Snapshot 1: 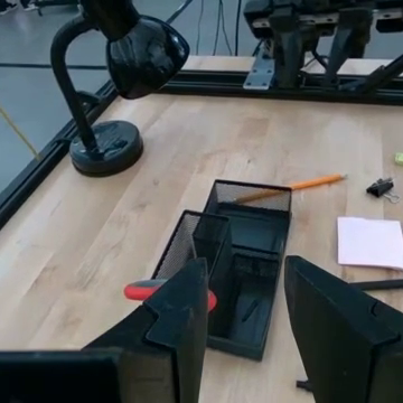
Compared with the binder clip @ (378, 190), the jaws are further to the left in the image.
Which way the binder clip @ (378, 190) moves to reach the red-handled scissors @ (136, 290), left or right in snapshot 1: left.
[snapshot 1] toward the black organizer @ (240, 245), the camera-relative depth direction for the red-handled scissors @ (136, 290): farther
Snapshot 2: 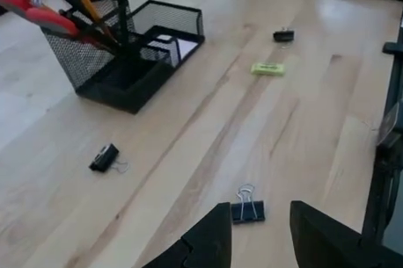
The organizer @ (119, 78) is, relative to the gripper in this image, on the left.
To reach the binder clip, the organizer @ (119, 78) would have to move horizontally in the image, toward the right.
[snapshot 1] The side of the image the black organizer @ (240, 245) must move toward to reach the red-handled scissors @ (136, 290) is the left.
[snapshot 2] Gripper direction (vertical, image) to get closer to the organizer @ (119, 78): up.
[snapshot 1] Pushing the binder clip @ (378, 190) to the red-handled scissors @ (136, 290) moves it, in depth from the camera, closer
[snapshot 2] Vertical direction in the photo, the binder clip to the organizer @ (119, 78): up.
